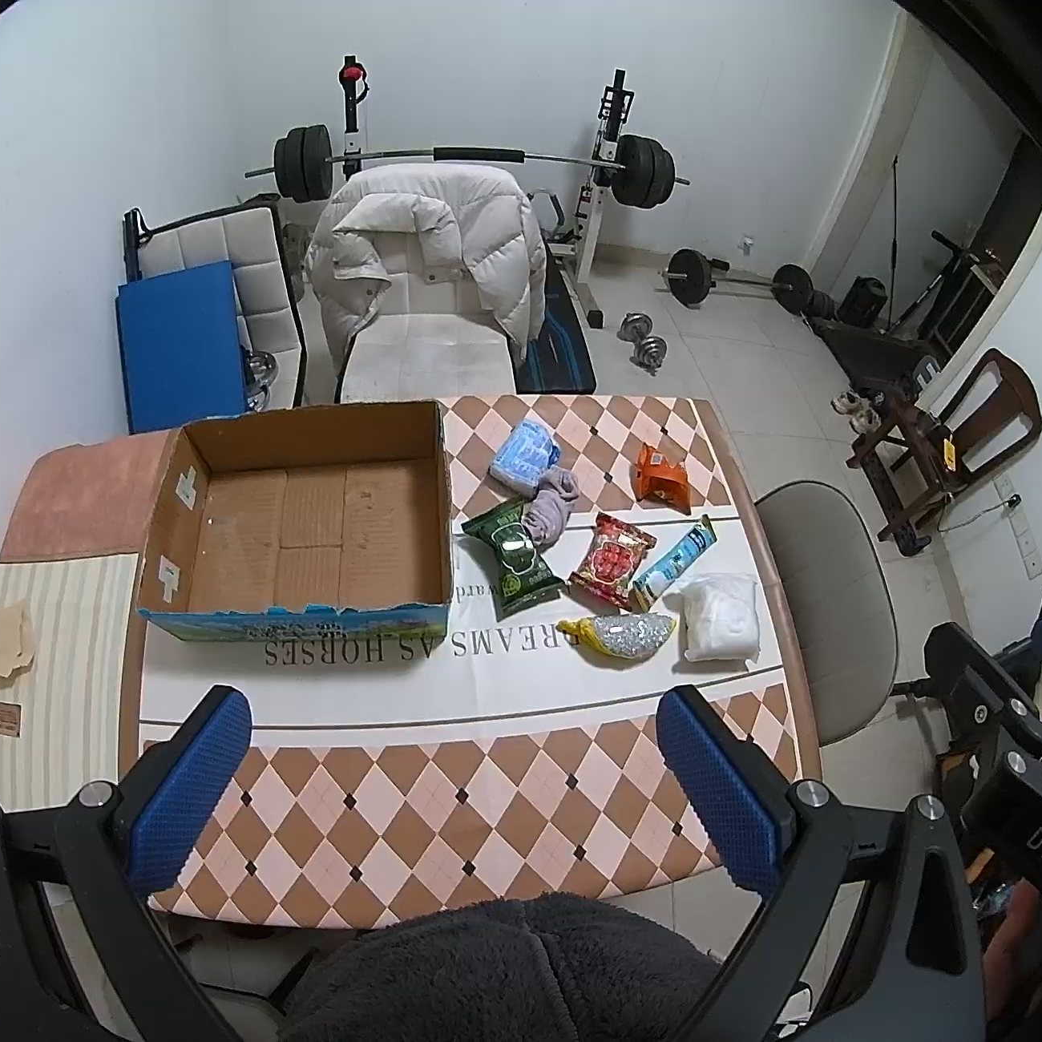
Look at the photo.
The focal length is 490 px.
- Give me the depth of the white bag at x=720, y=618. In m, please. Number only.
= 0.517
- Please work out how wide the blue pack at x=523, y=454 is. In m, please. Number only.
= 0.068
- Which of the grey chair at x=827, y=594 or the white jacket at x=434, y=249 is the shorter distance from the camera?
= grey chair
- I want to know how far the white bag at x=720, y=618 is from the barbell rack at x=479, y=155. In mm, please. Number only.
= 1796
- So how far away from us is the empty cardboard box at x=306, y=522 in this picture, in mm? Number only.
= 609
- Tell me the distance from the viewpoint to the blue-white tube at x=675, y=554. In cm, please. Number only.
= 58.8
